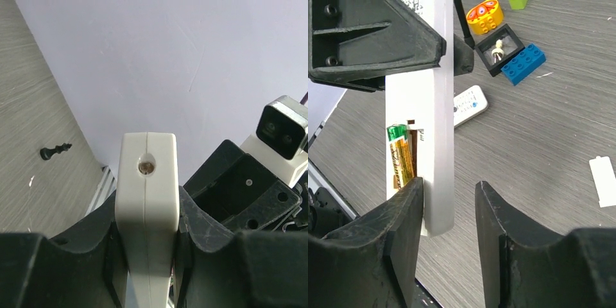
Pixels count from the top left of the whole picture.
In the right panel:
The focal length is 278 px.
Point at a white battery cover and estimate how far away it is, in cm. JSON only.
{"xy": [606, 182], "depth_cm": 34.4}
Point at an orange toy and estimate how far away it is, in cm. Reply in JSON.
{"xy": [485, 16], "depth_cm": 49.5}
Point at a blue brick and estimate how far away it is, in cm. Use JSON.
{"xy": [523, 62], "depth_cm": 43.8}
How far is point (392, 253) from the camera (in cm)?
8.0
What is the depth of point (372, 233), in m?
0.077
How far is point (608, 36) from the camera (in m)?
0.407
